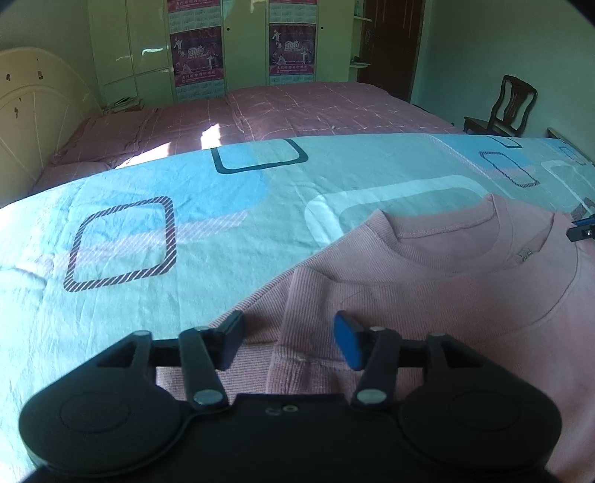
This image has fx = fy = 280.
Along the camera's viewing axis, the spot at (311, 336) is 149 mm out.
Along the camera's viewing axis, the spot at (520, 349) is 129 mm out.
Along the camera's viewing axis, the plaid pink cover at (298, 108) is 1163 mm out.
Along the camera's viewing axis, the wooden chair at (510, 108) is 1721 mm out.
Along the camera's viewing axis, the spot at (73, 125) is 1087 mm out.
Along the camera's viewing axis, the spot at (367, 109) is 1188 mm out.
The actual distance between the spot at (461, 263) and the wooden chair at (510, 108) is close to 2781 mm.
Relative to the camera, the spot at (461, 263) sits at a depth of 204 mm.
